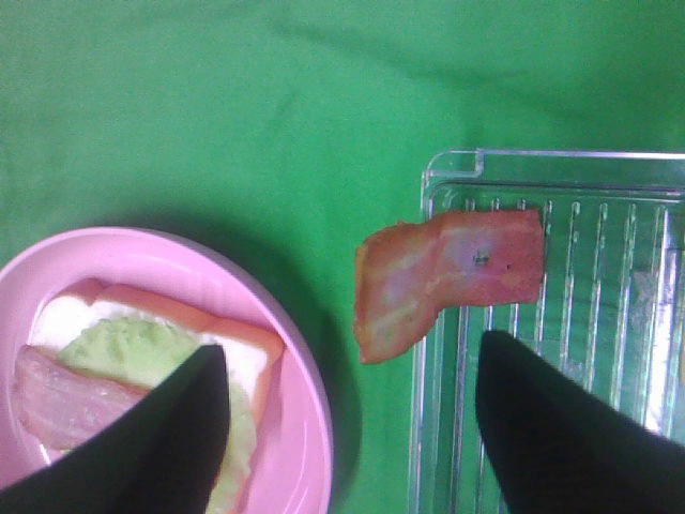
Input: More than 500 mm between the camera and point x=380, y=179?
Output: no
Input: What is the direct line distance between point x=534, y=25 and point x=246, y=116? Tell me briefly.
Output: About 141 mm apart.
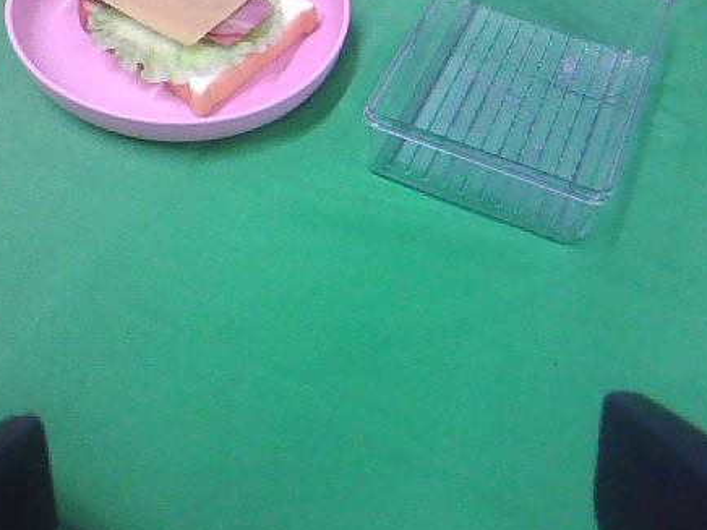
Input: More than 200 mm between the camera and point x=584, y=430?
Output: yes
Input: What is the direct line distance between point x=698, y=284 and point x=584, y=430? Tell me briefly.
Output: About 112 mm apart.
